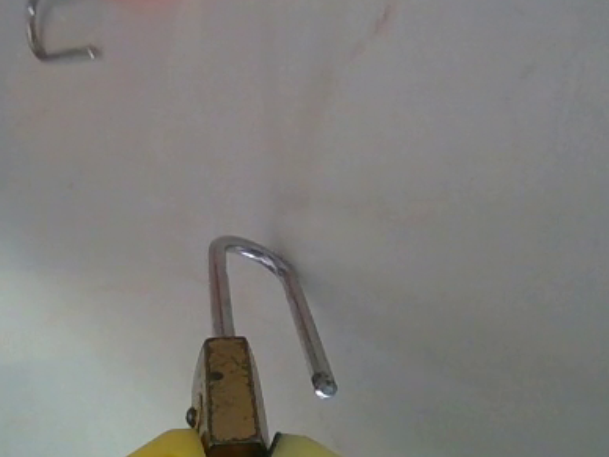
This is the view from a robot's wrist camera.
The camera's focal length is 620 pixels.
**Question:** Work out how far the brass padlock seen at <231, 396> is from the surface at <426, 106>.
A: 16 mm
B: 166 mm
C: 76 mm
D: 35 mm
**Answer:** C

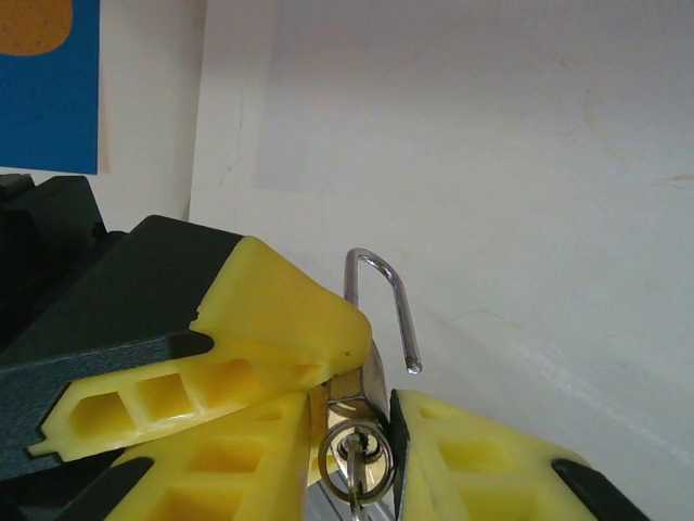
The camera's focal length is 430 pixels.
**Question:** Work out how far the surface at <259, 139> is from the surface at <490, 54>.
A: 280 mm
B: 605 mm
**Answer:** A

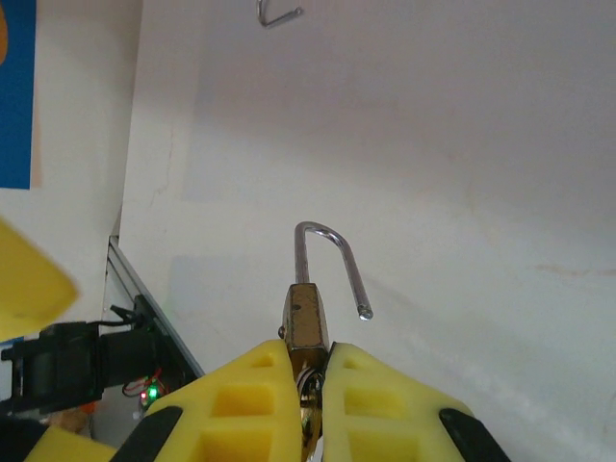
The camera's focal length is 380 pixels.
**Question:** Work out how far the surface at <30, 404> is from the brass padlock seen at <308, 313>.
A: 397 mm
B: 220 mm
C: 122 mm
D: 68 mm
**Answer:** A

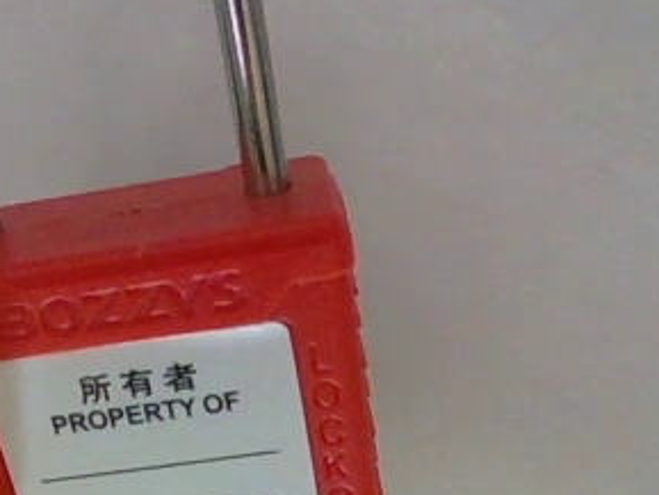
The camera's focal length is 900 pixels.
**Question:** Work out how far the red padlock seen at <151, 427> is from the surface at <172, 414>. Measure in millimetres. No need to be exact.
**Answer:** 2 mm.

